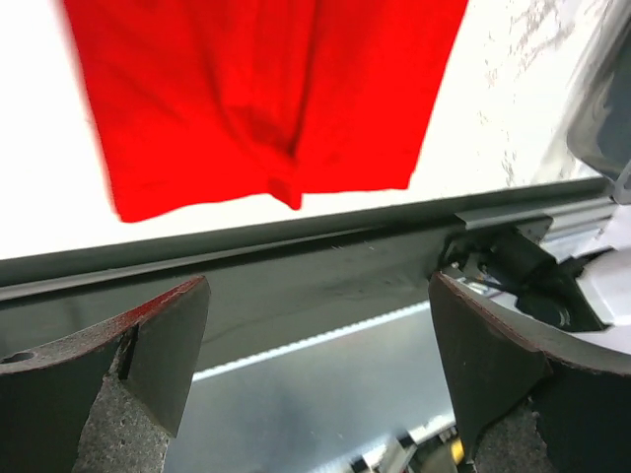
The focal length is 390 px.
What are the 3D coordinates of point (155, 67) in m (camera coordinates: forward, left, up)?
(0.198, 0.086, 0.088)

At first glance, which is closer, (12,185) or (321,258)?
(12,185)

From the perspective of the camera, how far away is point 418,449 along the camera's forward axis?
0.744 meters

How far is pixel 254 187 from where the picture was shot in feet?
0.859

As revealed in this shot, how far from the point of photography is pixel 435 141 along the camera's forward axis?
336 millimetres

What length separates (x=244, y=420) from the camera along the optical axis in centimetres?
43.5

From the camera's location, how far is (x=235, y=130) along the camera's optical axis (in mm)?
225

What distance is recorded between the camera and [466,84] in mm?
314

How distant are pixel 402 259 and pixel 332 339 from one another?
0.118m

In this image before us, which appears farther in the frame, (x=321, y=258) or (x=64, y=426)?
(x=321, y=258)

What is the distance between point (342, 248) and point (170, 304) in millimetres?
250

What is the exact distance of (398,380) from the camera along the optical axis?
57.7cm

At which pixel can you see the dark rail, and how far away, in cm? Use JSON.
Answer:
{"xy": [297, 266], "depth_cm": 33.7}

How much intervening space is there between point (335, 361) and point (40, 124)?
1.225ft

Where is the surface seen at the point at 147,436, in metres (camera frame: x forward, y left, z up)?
(0.097, 0.044, -0.050)

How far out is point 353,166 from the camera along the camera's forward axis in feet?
0.972

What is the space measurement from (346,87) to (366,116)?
30mm

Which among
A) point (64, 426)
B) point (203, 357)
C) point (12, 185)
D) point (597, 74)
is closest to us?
point (64, 426)
